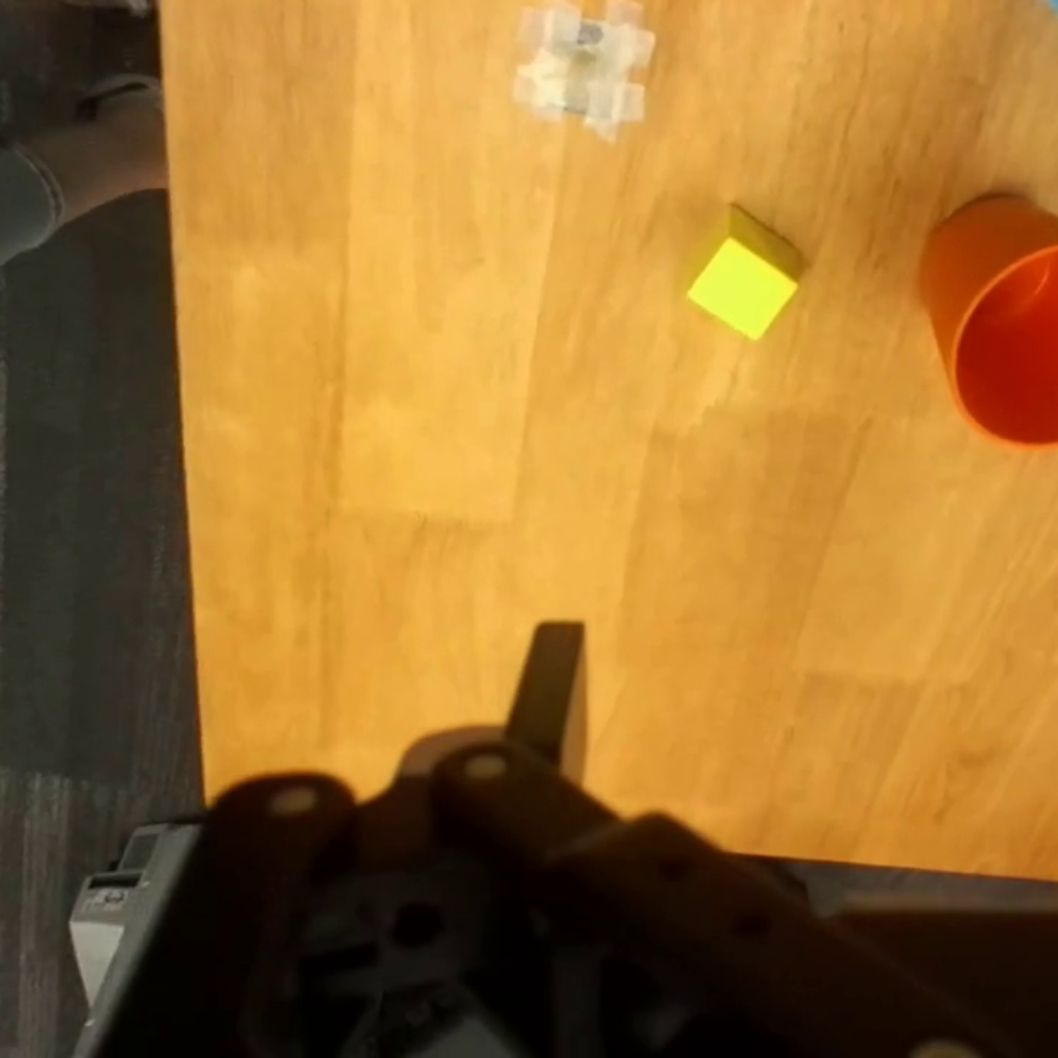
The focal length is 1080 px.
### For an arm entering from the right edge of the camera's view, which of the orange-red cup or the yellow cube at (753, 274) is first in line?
The orange-red cup.

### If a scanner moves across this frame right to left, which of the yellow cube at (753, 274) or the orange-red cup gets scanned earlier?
The orange-red cup.

